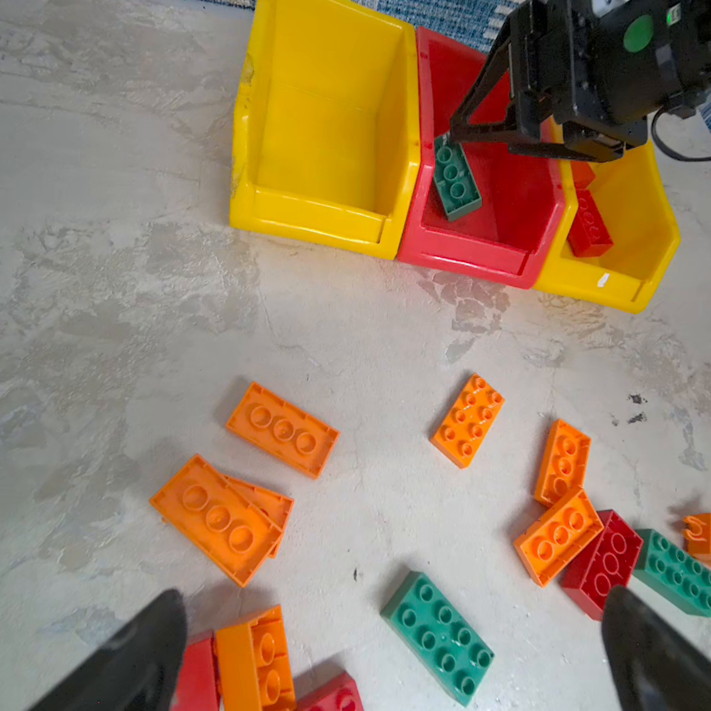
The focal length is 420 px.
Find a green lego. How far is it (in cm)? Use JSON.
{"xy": [438, 637], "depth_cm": 24.7}
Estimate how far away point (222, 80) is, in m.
0.361
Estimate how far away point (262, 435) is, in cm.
26.2
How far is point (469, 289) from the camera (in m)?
0.370
